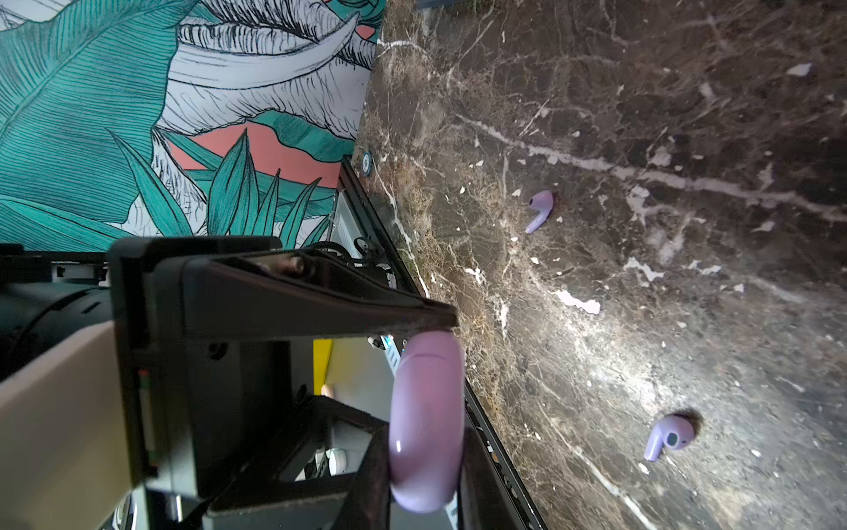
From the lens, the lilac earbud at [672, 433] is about 5.9 inches away.
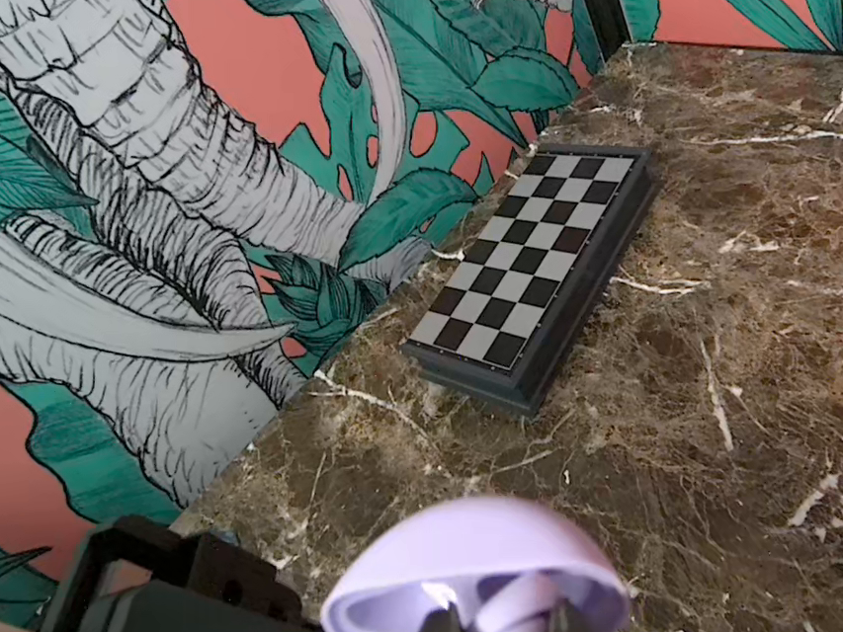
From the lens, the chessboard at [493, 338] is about 20.4 inches away.
